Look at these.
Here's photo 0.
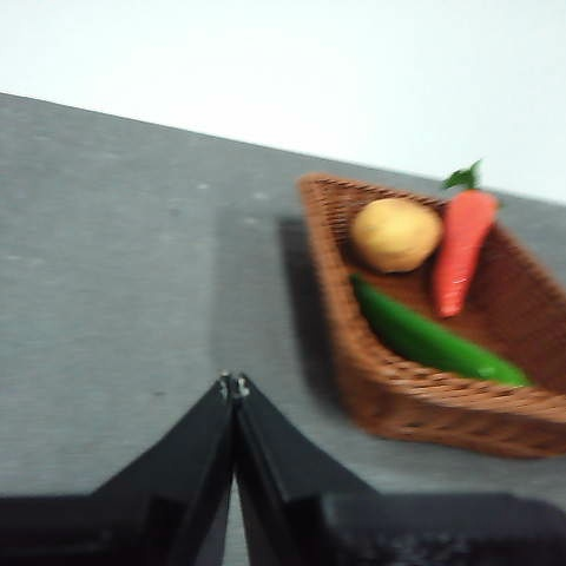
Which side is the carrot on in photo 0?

right

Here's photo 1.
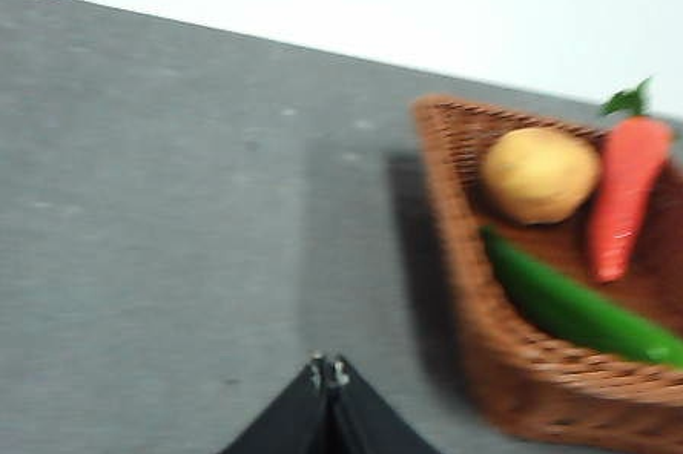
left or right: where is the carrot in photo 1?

right

